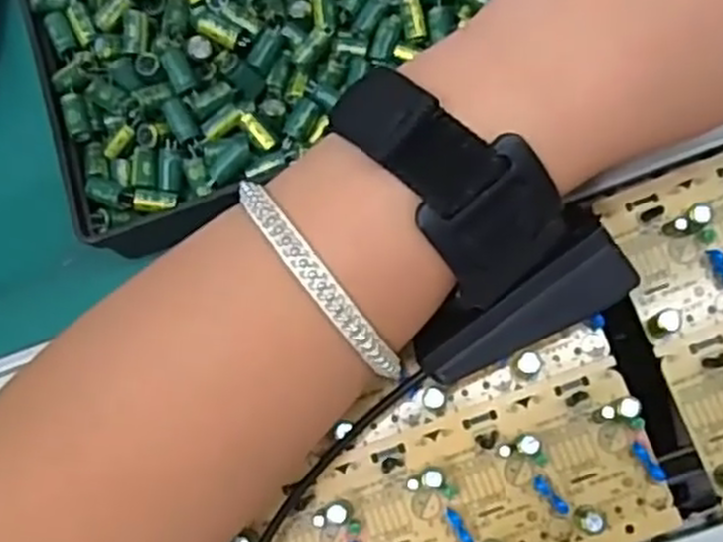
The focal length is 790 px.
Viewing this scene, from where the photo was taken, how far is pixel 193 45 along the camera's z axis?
0.270 meters

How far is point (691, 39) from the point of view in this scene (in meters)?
0.211

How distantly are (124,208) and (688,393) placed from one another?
204mm

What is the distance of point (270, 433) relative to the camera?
0.687 feet

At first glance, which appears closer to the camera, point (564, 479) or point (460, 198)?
point (460, 198)

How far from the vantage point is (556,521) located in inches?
10.69

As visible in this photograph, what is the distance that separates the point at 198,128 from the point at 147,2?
0.158ft

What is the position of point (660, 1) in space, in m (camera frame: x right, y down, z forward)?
(0.076, -0.068, 0.207)

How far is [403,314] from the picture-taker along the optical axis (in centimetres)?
21.8

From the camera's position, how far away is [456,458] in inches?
10.97

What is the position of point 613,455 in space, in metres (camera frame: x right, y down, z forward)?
(0.088, 0.065, 0.274)

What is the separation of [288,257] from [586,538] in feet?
0.497

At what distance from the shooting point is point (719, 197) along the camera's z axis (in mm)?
290

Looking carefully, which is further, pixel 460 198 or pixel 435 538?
pixel 435 538

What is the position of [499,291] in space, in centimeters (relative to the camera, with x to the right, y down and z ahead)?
(4.1, 0.7, 23.8)

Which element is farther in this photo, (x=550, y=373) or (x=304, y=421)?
(x=550, y=373)

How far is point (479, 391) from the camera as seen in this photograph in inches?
11.16

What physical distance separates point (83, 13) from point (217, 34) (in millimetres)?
51

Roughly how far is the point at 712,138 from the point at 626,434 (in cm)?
11.0

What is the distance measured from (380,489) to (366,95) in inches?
5.50

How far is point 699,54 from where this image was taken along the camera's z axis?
0.212 m
